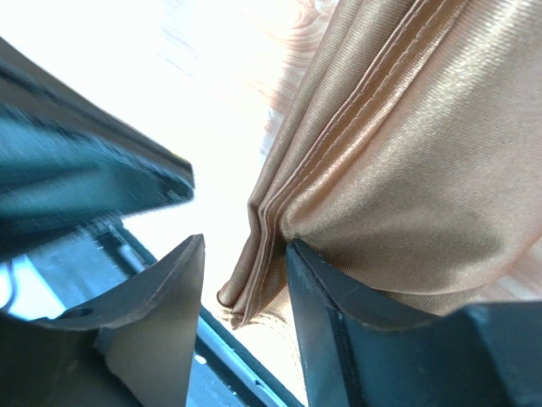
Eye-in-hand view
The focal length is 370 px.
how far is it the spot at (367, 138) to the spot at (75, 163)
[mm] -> Approximately 89mm.
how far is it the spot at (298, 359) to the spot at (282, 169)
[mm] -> Approximately 100mm.
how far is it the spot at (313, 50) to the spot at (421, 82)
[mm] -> Approximately 43mm.
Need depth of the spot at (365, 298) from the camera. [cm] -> Approximately 8.5cm.
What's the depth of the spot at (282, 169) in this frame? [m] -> Approximately 0.133m.
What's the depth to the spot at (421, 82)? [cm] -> Approximately 9.8cm.
